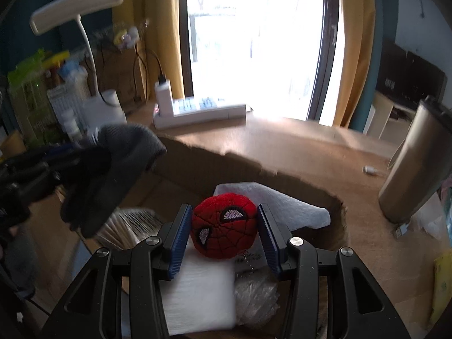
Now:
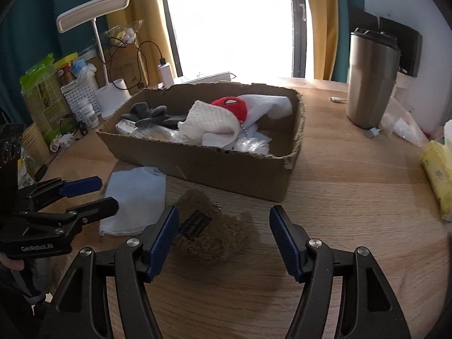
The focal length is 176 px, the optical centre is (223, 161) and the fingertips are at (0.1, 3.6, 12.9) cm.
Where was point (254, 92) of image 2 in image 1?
[279, 186]
